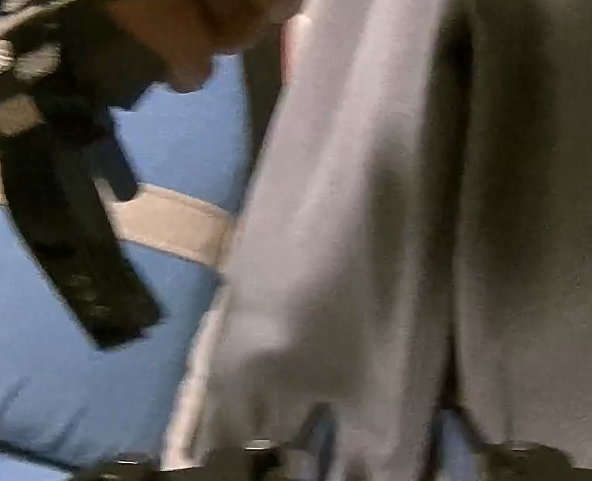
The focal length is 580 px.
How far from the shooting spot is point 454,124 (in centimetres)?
15.4

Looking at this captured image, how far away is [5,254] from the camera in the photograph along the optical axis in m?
0.34

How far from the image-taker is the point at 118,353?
347 millimetres

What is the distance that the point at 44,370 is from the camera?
0.33 meters

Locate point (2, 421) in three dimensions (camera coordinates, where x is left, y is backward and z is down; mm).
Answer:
(193, -323, 110)

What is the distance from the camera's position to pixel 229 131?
38.8 cm

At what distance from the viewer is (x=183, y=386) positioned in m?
0.35

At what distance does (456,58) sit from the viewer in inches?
6.10

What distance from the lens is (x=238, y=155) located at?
0.39 m

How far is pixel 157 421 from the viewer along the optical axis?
347mm

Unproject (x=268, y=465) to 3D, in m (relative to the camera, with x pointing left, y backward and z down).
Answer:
(0.006, -0.095, 0.039)

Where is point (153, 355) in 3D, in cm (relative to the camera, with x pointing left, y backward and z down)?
(9.2, -35.3, 7.1)
